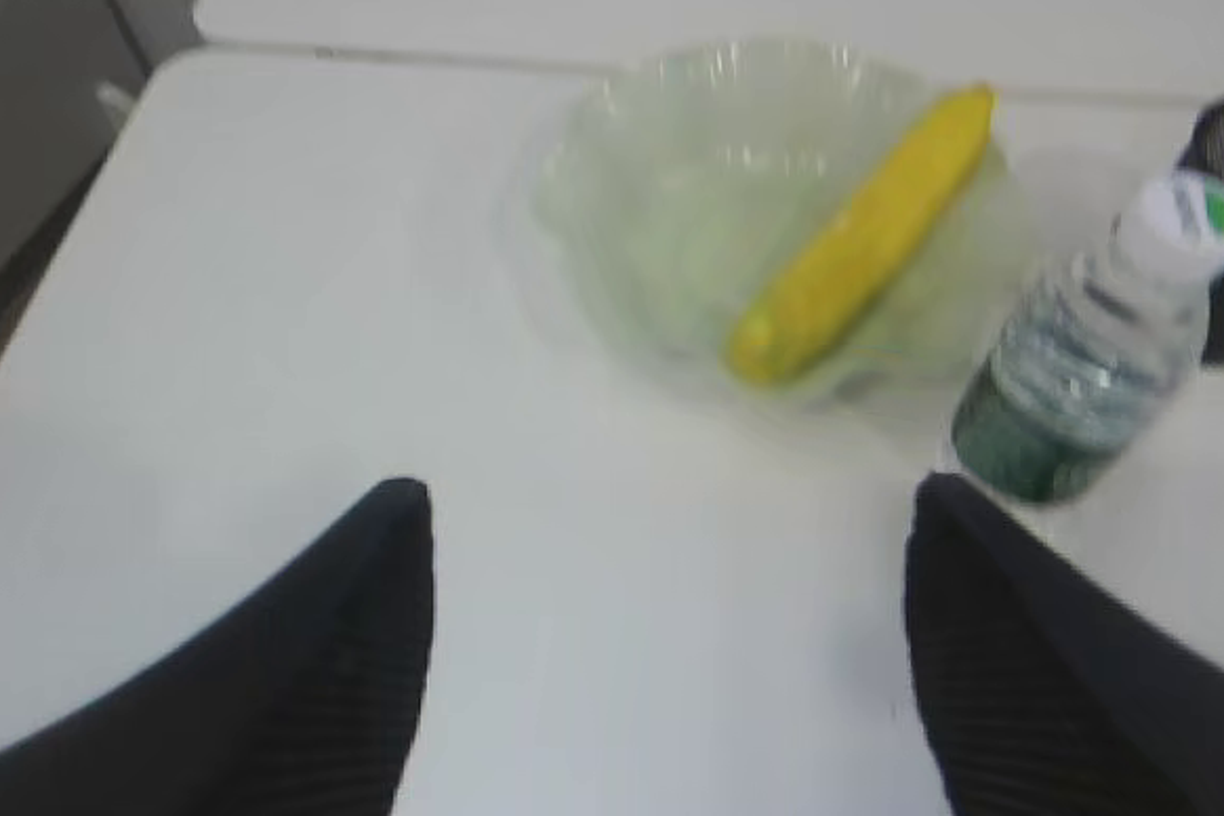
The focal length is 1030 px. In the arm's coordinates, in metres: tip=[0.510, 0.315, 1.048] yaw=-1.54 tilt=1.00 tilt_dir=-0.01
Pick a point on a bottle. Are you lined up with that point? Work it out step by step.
Bottle: pixel (1100, 343)
Where the gripper would land if lowered vertically: below the picture
Gap right in the picture ≈ 0.150 m
Gap up in the picture ≈ 0.135 m
Picture right, in the arm's axes = (cos(yaw), sin(yaw)) = (cos(-1.54), sin(-1.54)) = (0.031, -1.000)
Picture up, in the arm's axes = (-sin(yaw), cos(yaw)) = (1.000, 0.031)
Move = gap right · picture right + gap up · picture up = 0.150 · (0.031, -1.000) + 0.135 · (1.000, 0.031) = (0.140, -0.146) m
Target = tip + move = (0.510, 0.315) + (0.140, -0.146) = (0.650, 0.169) m
Length of the move = √(0.140² + (-0.146)²) = 0.202 m
Lined up (within 0.02 m)? 0.202 ≥ 0.02, so no
